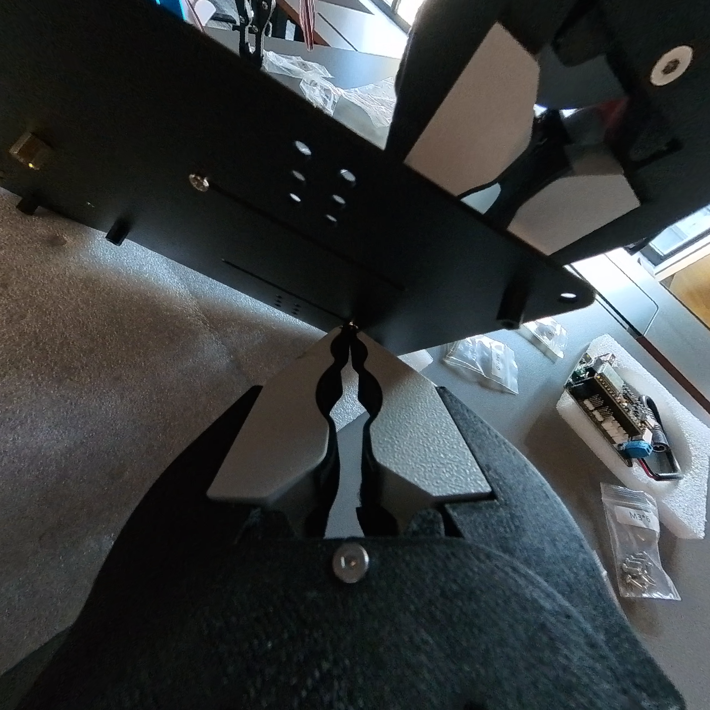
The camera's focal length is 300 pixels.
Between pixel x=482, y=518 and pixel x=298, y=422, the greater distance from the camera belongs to pixel x=298, y=422.
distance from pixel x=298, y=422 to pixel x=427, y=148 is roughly 8.2 centimeters
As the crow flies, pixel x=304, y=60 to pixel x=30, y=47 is 39.5 centimeters.
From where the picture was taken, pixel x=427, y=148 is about 7.9 centimeters away.
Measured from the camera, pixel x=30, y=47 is 6.0 centimeters away.
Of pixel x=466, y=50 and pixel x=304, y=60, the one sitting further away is pixel x=304, y=60.
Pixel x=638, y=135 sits 7.2 centimeters from the camera.
